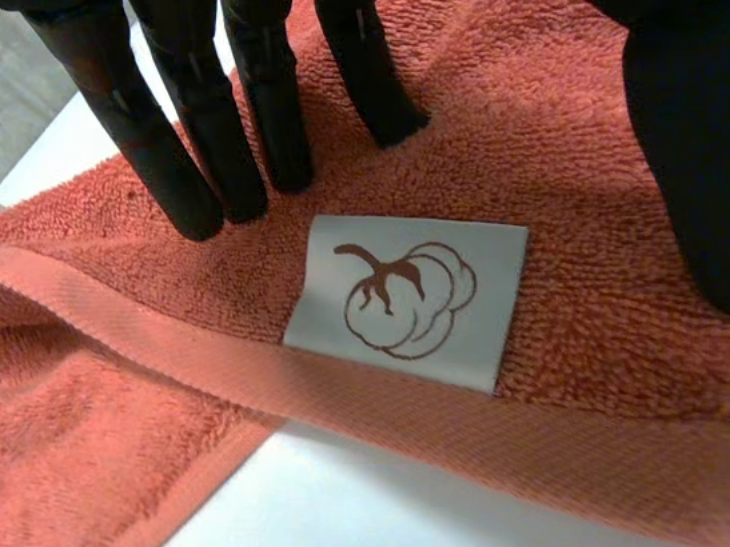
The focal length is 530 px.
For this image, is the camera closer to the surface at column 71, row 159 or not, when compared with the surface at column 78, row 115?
yes
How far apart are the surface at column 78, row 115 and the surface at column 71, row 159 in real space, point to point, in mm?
~113 mm
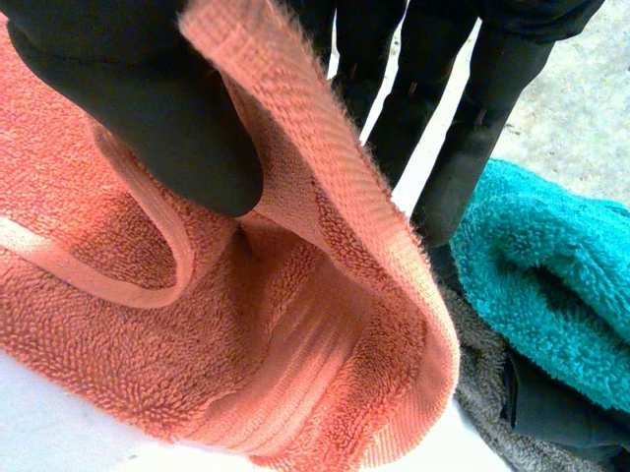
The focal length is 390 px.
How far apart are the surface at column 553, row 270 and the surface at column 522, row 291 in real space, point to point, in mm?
~15 mm
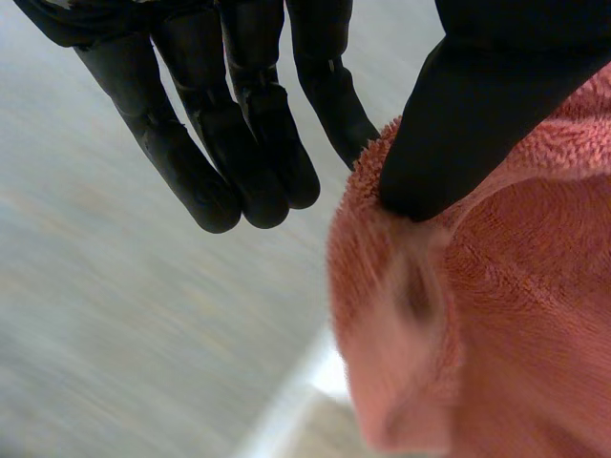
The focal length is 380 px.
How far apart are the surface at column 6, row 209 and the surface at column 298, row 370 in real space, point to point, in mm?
~461 mm
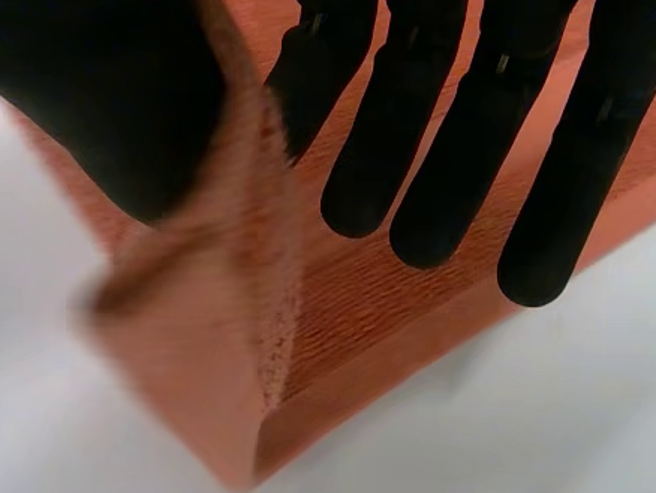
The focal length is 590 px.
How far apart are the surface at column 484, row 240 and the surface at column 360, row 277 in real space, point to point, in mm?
~51 mm
